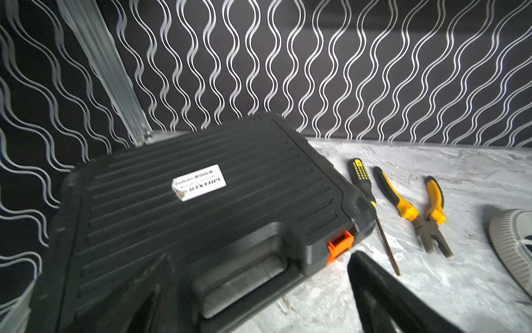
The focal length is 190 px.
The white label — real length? 0.064 meters
